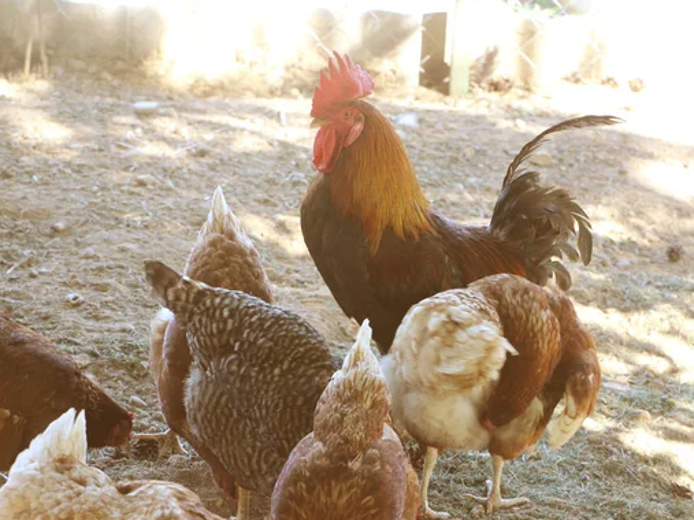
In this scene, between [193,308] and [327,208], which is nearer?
[193,308]

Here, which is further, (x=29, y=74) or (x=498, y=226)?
(x=29, y=74)

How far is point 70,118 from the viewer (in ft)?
20.5

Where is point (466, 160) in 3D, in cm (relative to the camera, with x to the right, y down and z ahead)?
(97, -81, 650)

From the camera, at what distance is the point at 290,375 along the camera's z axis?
2686 mm

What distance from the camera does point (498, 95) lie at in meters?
7.74

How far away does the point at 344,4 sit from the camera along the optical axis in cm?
778

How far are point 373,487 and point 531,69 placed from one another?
6.41 meters

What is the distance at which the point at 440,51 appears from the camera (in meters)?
7.71

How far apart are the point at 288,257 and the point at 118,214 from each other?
3.76 feet

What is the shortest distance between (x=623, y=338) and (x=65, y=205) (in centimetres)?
353

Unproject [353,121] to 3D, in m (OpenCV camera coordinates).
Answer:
(0.03, -0.62, 3.55)

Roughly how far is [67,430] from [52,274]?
2.42 metres

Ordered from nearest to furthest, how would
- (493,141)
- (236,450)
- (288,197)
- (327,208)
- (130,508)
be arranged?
(130,508), (236,450), (327,208), (288,197), (493,141)

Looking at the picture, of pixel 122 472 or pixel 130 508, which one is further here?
pixel 122 472

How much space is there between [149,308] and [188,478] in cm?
122

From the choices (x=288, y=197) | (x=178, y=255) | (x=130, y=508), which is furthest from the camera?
(x=288, y=197)

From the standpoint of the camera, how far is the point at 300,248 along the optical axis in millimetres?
5145

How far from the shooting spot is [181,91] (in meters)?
7.07

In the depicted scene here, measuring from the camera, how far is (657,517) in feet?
10.7

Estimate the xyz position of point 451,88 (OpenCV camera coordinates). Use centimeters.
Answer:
(100, -165, 767)

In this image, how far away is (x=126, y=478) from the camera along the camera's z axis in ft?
10.3

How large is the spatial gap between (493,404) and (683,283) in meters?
2.90
